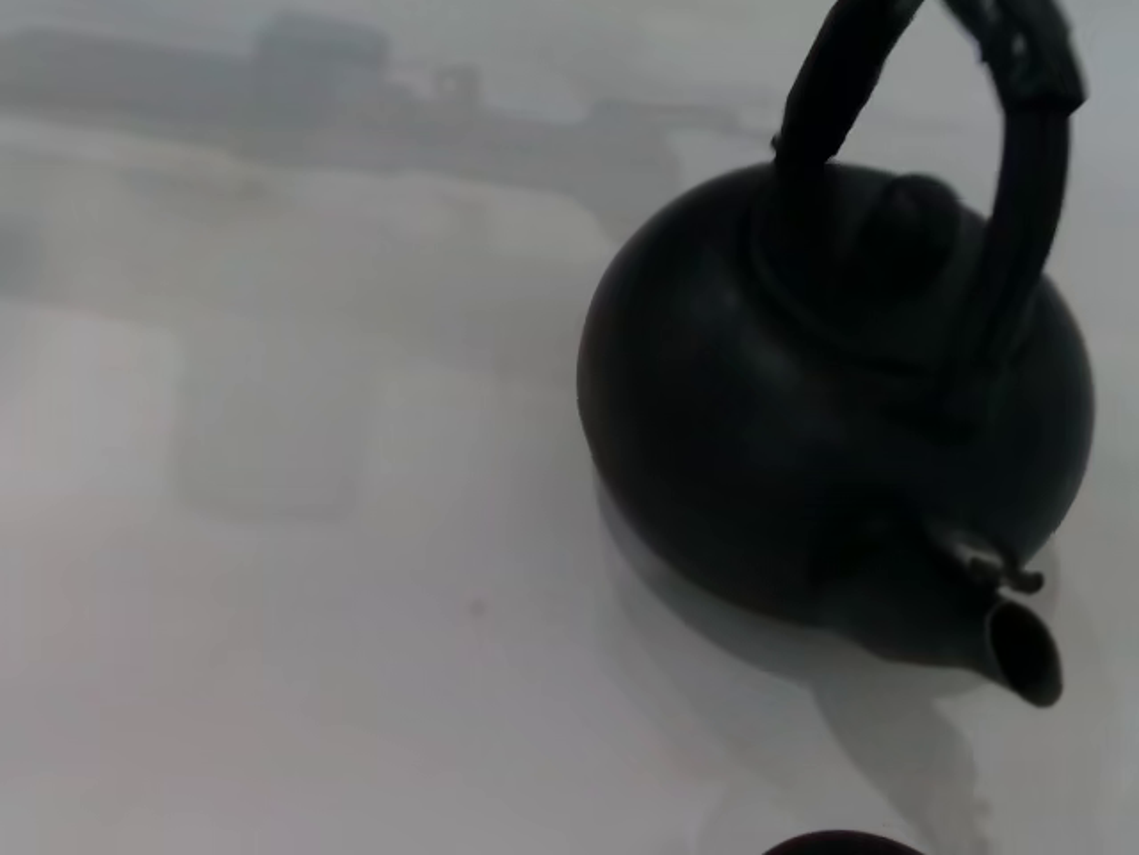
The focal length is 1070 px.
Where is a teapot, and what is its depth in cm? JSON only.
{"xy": [837, 383], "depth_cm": 23.9}
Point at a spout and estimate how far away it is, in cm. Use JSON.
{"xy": [1020, 645], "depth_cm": 19.5}
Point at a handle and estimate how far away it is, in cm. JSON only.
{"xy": [1024, 159], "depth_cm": 20.6}
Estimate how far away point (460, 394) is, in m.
0.326
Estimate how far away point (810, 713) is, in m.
0.279
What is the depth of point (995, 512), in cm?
24.0
